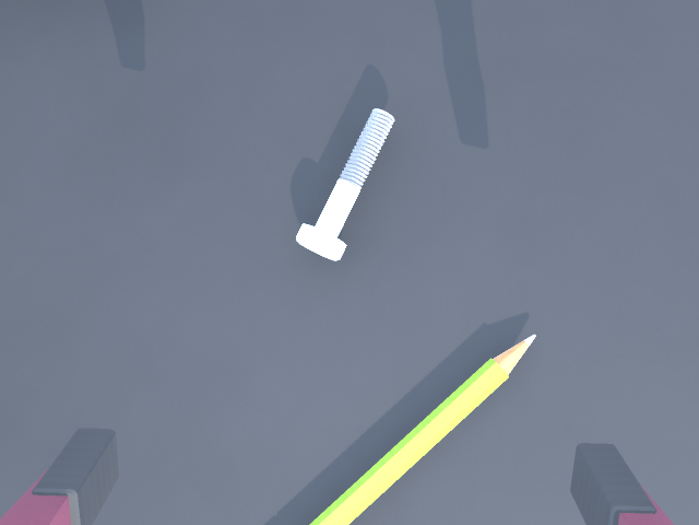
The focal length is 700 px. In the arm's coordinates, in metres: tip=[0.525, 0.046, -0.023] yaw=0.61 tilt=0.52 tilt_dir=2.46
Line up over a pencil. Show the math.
Pencil: pixel (423, 438)
Where the gripper would land: (379, 445)
Gap right in the picture ≈ 0.013 m
Gap up in the picture ≈ 0.003 m
Picture right, in the arm's axes = (cos(yaw), sin(yaw)) = (cos(0.61), sin(0.61)) = (0.820, 0.573)
Picture up, in the arm's axes = (-sin(yaw), cos(yaw)) = (-0.573, 0.820)
Move = gap right × picture right + gap up × picture up = 0.013 × (0.820, 0.573) + 0.003 × (-0.573, 0.820) = (0.009, 0.010) m
New position = tip + move = (0.525, 0.046) + (0.009, 0.010) = (0.534, 0.056) m
Length of the move = √(0.009² + 0.010²) = 0.013 m
Lined up to begin with (within 0.02 m)? 0.013 < 0.02, so yes
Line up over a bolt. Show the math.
Bolt: pixel (346, 189)
Where the gripper would land: (379, 445)
Gap right in the picture ≈ -0.011 m
Gap up in the picture ≈ 0.076 m
Picture right, in the arm's axes = (cos(yaw), sin(yaw)) = (cos(0.61), sin(0.61)) = (0.820, 0.573)
Picture up, in the arm's axes = (-sin(yaw), cos(yaw)) = (-0.573, 0.820)
Move = gap right × picture right + gap up × picture up = -0.011 × (0.820, 0.573) + 0.076 × (-0.573, 0.820) = (-0.053, 0.056) m
New position = tip + move = (0.525, 0.046) + (-0.053, 0.056) = (0.472, 0.102) m
Length of the move = √((-0.053)² + 0.056²) = 0.077 m
Lined up to begin with (within 0.02 m)? 0.077 ≥ 0.02, so no
